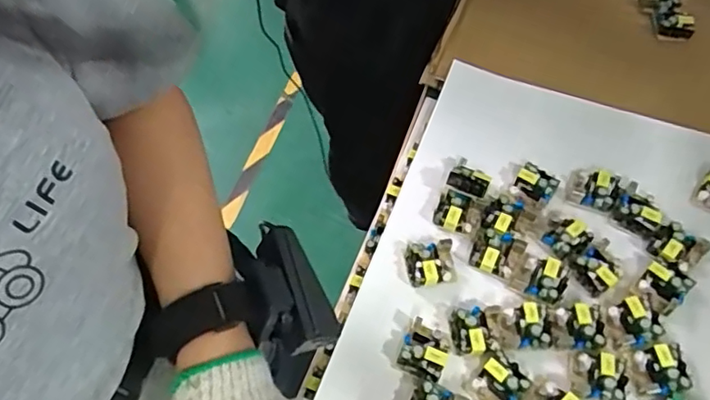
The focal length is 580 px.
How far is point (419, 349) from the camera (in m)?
0.423
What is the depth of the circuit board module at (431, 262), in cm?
46.3
